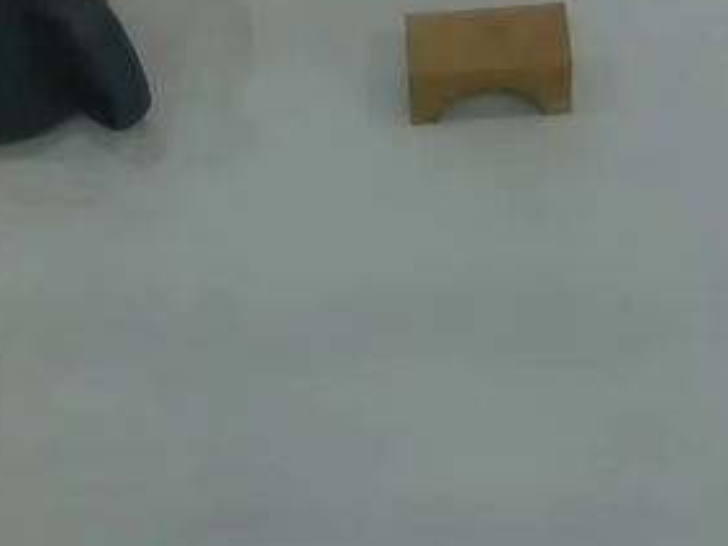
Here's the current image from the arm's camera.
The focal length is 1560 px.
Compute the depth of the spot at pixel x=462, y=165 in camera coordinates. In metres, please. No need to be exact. approximately 0.58 m
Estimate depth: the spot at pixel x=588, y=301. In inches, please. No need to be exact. approximately 21 in
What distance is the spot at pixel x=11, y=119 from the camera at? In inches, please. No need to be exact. approximately 23 in
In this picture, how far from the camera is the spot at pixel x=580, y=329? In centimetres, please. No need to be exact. approximately 54 cm
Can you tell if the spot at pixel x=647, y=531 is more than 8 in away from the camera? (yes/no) yes
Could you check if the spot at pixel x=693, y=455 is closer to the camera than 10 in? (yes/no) no
